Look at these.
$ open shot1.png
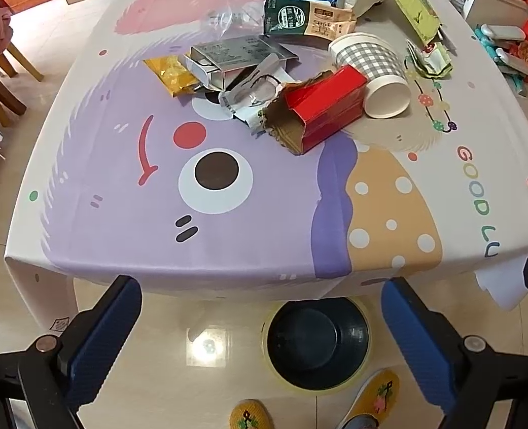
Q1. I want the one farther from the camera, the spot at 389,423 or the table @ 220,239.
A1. spot at 389,423

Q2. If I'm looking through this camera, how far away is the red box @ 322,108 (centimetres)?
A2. 26.9

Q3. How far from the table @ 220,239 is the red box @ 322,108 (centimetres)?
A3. 14.9

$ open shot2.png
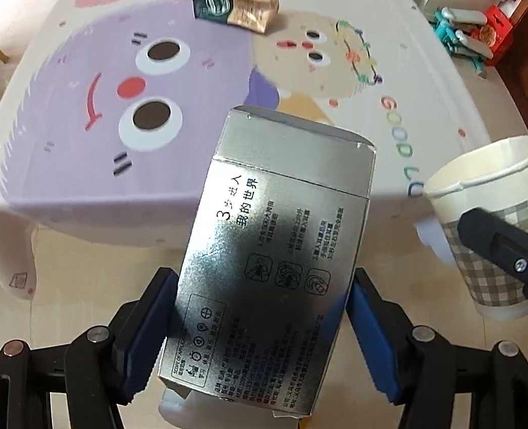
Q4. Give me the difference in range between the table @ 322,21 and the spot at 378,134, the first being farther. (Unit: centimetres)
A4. 6.3

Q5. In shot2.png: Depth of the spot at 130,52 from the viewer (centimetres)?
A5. 33.6

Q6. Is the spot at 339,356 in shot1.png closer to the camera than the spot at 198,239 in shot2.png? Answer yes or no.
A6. no

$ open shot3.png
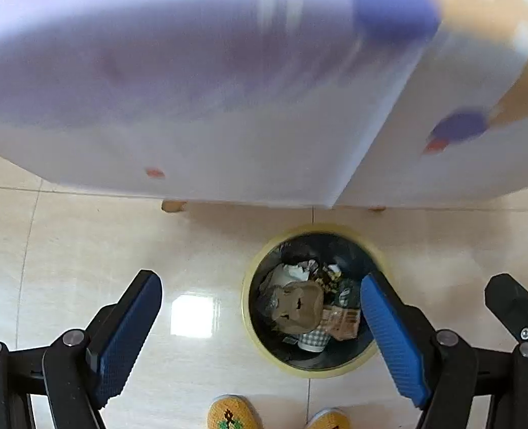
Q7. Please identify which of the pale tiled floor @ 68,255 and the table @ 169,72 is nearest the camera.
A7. table

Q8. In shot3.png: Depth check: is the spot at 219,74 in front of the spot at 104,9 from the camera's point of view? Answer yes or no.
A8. no

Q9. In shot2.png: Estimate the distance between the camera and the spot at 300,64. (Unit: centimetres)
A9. 34.9

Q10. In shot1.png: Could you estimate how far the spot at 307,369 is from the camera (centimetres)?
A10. 88.7

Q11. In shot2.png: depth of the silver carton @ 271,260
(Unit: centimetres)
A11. 10.1

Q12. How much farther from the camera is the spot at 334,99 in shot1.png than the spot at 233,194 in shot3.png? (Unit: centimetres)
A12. 6.2

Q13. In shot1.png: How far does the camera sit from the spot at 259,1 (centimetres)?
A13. 40.8

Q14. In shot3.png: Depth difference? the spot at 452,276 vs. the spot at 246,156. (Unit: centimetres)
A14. 54.3

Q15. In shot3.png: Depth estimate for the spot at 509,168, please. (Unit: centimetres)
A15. 16.1

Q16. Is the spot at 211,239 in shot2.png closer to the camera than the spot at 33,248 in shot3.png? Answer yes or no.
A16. yes

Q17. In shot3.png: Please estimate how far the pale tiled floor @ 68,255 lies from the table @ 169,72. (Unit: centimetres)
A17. 82.1

